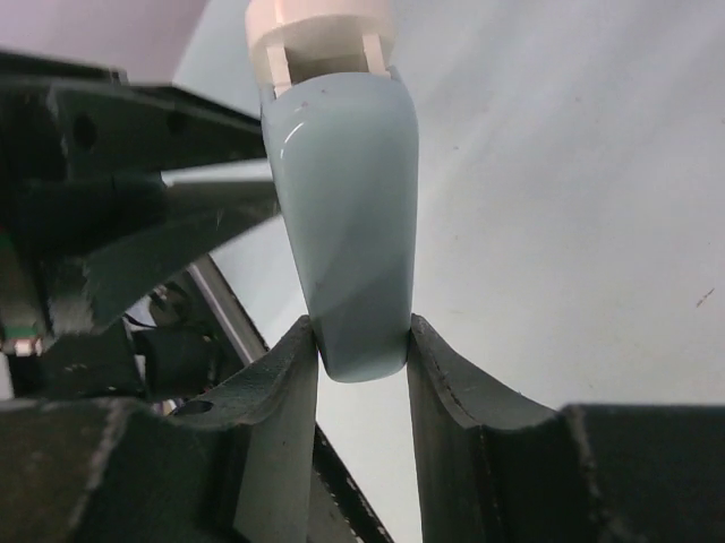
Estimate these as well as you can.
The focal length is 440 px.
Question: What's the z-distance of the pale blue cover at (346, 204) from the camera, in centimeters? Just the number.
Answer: 9.2

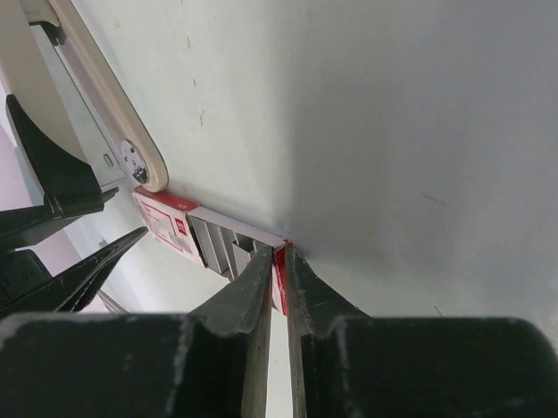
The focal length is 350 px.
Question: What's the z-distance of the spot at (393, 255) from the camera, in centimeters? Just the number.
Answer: 10.9

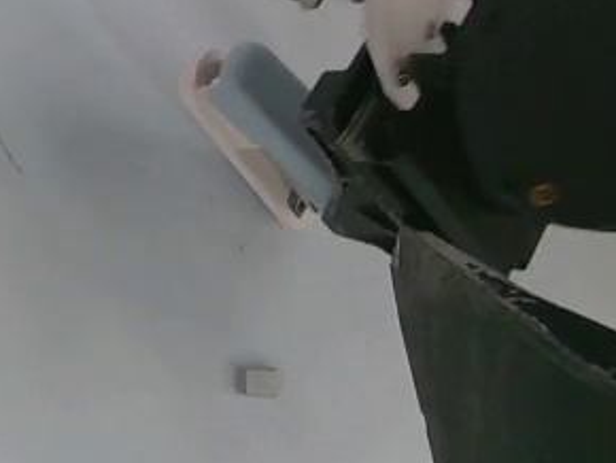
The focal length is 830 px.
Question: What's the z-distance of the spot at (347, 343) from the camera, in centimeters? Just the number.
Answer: 42.1

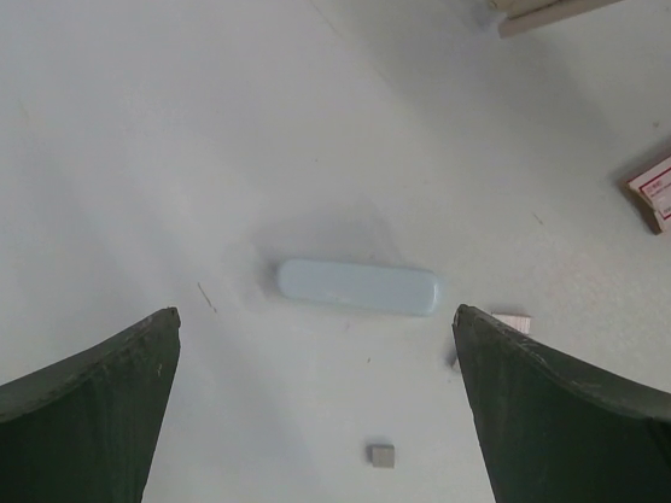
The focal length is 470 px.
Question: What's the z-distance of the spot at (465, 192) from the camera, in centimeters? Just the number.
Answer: 33.7

